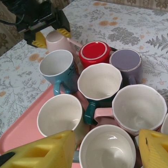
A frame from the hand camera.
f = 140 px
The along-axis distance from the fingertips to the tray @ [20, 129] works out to 19.1 cm.
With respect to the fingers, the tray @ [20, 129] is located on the left.
